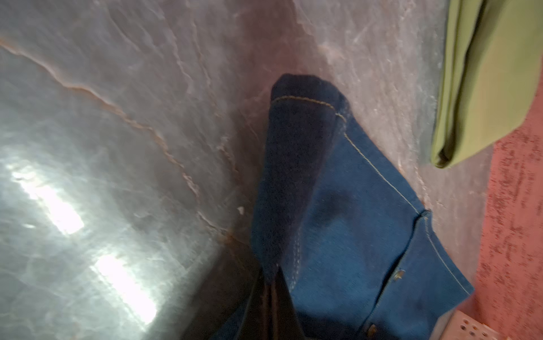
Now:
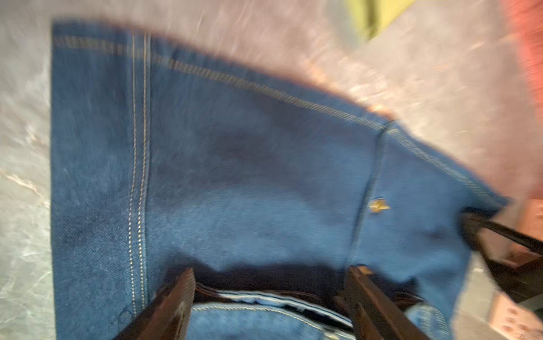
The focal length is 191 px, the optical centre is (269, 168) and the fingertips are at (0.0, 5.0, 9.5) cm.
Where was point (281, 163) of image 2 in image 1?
[359, 226]
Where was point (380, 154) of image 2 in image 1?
[412, 234]
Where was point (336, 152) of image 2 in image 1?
[390, 226]
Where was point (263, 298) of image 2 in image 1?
out of view
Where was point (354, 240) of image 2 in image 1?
[377, 302]
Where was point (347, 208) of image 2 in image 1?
[381, 274]
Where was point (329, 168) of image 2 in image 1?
[382, 238]
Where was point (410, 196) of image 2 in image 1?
[413, 270]
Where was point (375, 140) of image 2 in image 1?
[413, 223]
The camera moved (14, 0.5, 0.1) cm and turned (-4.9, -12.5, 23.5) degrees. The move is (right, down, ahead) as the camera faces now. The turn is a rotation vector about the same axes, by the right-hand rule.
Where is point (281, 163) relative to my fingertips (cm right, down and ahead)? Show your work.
Match in image 1: (359, 226)
Lens distortion: small
With the camera's turn undone = (359, 226) rotated by (4.9, 12.5, -23.5) degrees = (429, 161)
Shift in x = 429 - 281 = 148 px
Pixels from centre = 429 - 269 = 160 px
Depth = (focal length * move right - pixels from centre * move ahead) / shift = (191 * 14 - 160 * 0.1) / 148 = (2674 - 16) / 148 = 2658 / 148 = 18.0 cm
Right of the camera = (x - centre x) * depth / focal length = (281 - 269) * 18.0 / 191 = 1.1 cm
Down from the camera = (y - centre y) * depth / focal length = (163 - 168) * 18.0 / 191 = -0.5 cm
Offset = (right, down, depth) - fingertips = (1.1, -0.5, 18.0) - (0.0, 5.0, 9.5) = (1.1, -5.5, 8.5) cm
If I closed now, would that point be between the fingertips? no
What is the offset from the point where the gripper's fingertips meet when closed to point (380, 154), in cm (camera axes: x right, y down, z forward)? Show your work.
Match in image 1: (412, 234)
Lens distortion: small
With the camera's turn undone = (412, 234) rotated by (4.9, 12.5, -23.5) degrees = (504, 145)
Shift in x = 504 - 380 = 124 px
Pixels from centre = 504 - 269 = 235 px
Depth = (focal length * move right - pixels from centre * move ahead) / shift = (191 * 14 - 235 * 0.1) / 124 = (2674 - 23.5) / 124 = 2650.5 / 124 = 21.4 cm
Right of the camera: about 12.4 cm
Down from the camera: about -1.4 cm
Offset = (right, down, depth) - fingertips = (12.4, -1.4, 21.4) - (0.0, 5.0, 9.5) = (12.4, -6.4, 11.9) cm
If I closed now, would that point be between the fingertips? no
